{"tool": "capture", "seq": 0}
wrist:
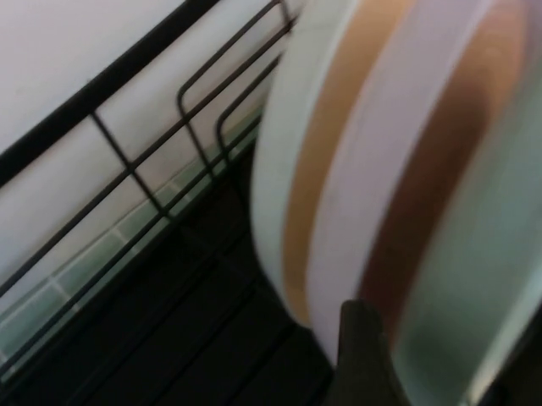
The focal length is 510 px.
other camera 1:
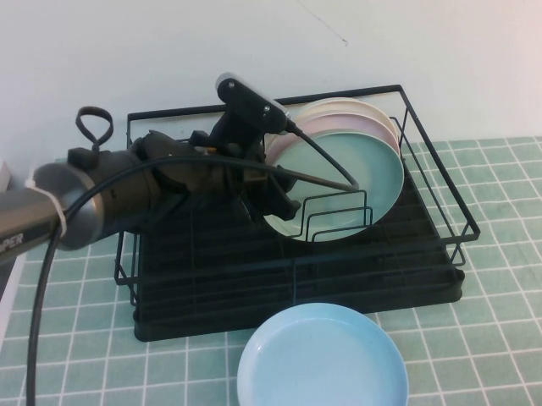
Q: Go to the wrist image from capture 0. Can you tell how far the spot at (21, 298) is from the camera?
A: approximately 330 mm
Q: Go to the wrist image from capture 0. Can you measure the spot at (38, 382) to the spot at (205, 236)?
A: approximately 128 mm
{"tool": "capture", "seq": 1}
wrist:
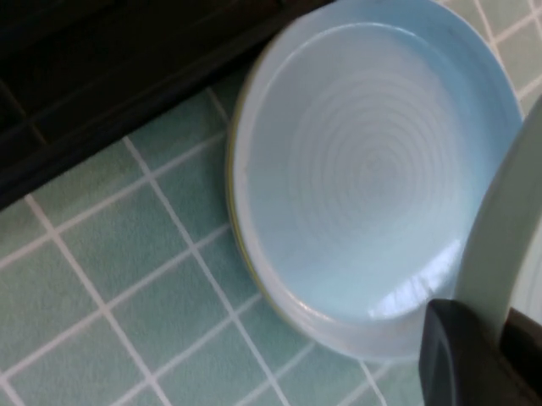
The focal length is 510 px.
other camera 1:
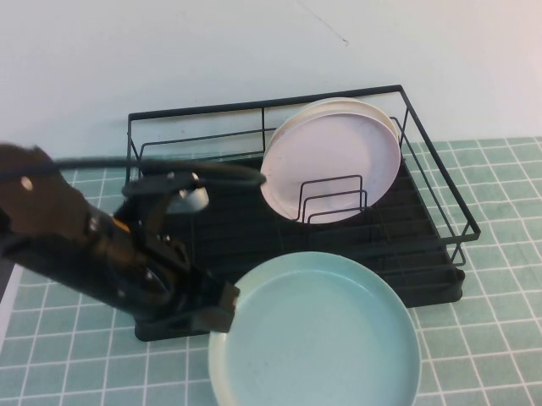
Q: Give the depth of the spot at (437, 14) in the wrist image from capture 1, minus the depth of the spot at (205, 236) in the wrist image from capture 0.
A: -48 mm
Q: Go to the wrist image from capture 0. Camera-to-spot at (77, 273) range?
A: approximately 337 mm
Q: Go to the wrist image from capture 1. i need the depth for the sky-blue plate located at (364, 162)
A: approximately 293 mm
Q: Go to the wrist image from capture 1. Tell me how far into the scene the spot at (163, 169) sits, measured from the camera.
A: approximately 252 mm
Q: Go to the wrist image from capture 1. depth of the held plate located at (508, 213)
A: approximately 92 mm
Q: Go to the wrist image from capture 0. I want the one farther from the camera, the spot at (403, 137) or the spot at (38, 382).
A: the spot at (38, 382)
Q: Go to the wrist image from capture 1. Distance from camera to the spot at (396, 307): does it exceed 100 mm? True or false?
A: true
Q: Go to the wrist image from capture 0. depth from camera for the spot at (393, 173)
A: approximately 111 mm
